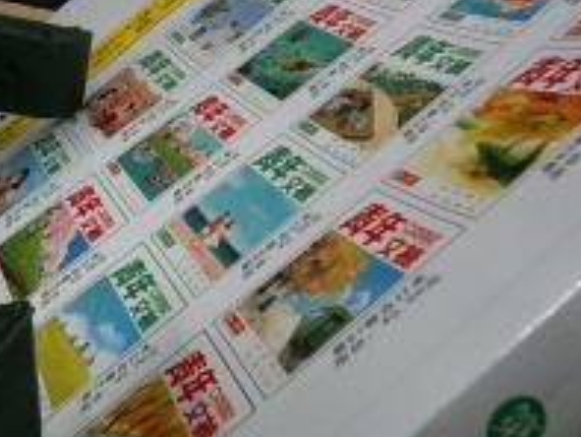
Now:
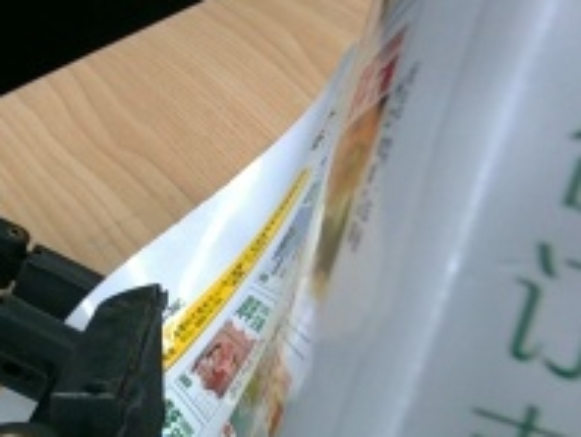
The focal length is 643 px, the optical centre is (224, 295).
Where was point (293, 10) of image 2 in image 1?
out of view
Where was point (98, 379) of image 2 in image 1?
on the gripper
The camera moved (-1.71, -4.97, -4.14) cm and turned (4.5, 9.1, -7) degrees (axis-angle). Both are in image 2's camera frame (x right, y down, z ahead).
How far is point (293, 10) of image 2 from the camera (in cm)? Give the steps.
Same point in image 1: out of view, so can't triangulate
Depth by eye: about 35.5 cm
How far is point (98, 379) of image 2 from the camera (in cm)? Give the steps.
Same point in image 1: it moves with the camera, so can't triangulate
Depth by eye: about 7.9 cm
